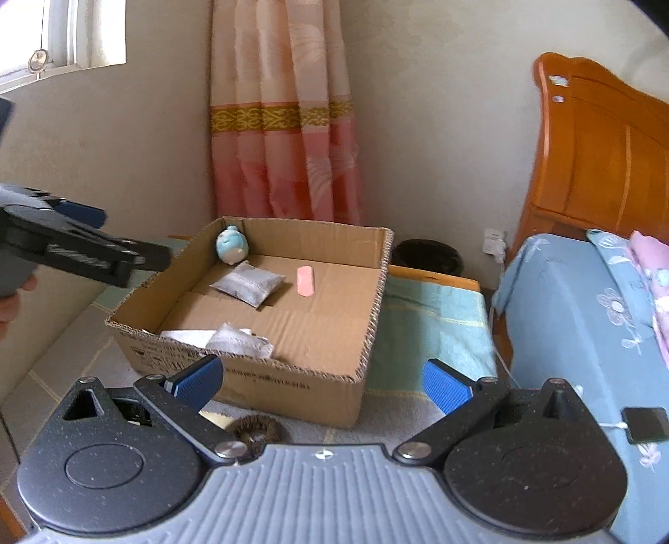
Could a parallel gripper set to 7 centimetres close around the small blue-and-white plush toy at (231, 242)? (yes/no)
Yes
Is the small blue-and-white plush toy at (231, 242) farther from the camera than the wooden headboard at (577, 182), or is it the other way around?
The wooden headboard
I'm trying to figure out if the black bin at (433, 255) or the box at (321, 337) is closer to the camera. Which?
The box
